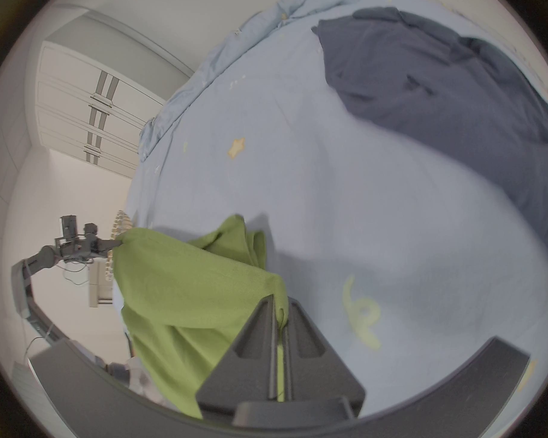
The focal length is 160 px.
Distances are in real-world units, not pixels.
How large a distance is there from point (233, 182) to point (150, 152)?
35.26 inches

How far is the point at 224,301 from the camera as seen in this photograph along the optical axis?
12.0 cm

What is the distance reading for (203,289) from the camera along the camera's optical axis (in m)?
0.132

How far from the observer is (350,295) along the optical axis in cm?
9.0

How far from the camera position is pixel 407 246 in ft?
0.258

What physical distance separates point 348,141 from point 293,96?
0.114m

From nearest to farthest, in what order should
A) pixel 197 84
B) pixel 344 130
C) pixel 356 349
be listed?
1. pixel 356 349
2. pixel 344 130
3. pixel 197 84

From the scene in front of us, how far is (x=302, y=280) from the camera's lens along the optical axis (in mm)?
111

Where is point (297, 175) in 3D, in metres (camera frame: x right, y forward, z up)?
(0.021, 0.136, 0.039)

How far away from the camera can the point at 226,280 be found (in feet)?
0.396

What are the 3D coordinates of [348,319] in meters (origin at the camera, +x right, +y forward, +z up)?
(0.049, 0.087, -0.067)

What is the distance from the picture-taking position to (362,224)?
98mm

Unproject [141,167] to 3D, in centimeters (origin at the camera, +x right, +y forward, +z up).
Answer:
(-86.4, 80.0, 33.4)

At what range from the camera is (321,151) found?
0.423ft

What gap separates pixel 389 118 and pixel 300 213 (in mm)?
106

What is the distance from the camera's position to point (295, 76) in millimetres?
179

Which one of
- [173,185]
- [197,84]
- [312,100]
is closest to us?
[312,100]

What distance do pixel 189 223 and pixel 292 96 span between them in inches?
9.09

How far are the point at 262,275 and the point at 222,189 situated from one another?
5.11 inches

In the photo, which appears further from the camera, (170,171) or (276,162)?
(170,171)

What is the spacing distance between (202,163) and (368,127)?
24.7 centimetres

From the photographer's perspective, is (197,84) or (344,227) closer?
(344,227)
